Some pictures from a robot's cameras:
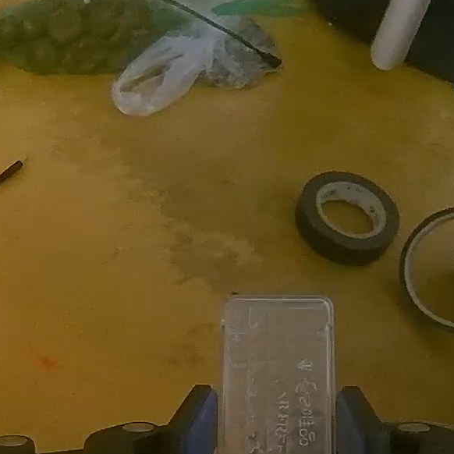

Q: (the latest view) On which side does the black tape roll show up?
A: right
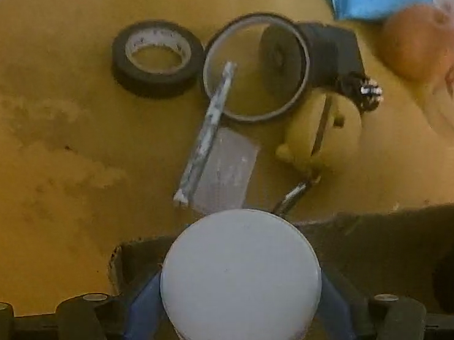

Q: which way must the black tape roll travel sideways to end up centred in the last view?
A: right
